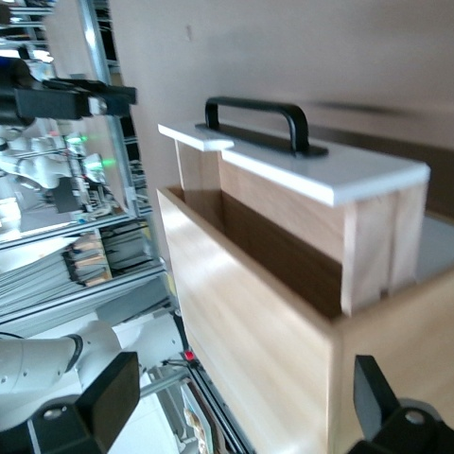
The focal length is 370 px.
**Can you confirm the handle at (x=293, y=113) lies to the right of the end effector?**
Yes

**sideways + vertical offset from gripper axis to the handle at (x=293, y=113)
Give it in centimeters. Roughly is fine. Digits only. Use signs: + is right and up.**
[3, 13]

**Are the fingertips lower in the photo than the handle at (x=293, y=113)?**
Yes

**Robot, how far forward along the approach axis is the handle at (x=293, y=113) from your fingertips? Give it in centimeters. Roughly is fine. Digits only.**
12

